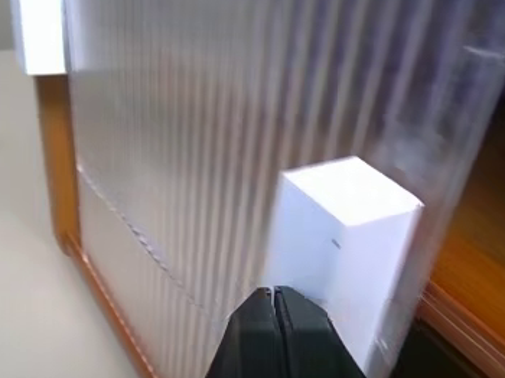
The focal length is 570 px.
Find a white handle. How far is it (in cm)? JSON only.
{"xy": [345, 256], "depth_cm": 9.2}
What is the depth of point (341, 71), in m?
0.112
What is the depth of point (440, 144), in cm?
10.0
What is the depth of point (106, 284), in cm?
30.1
